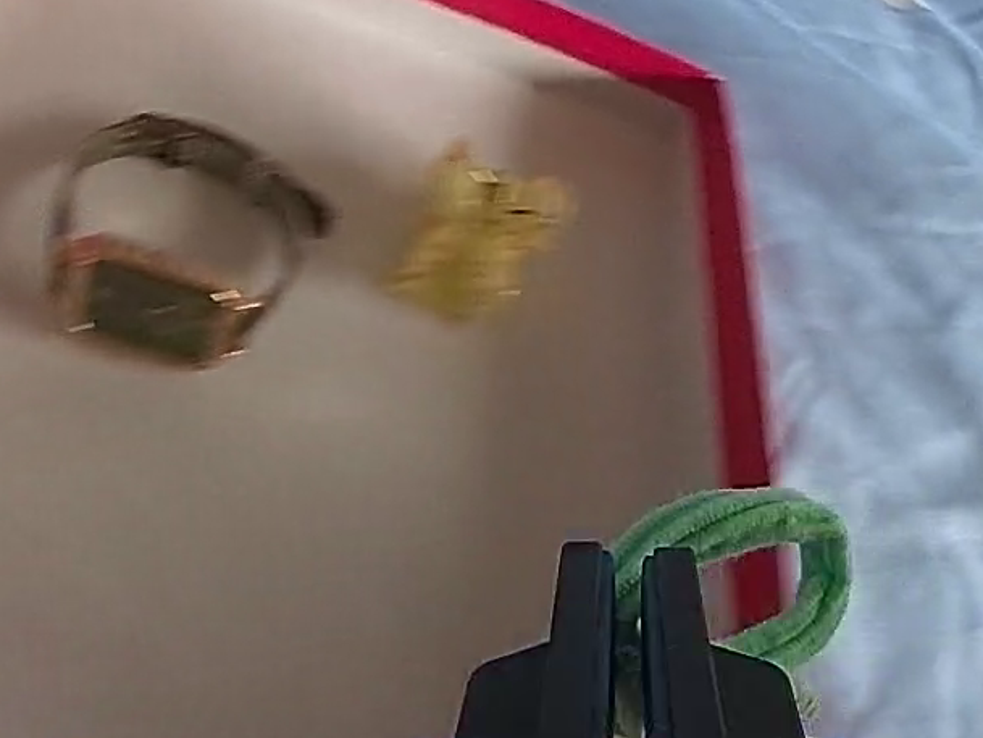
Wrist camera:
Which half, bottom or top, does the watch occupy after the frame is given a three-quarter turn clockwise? Bottom
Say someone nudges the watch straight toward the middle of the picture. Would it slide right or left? Right
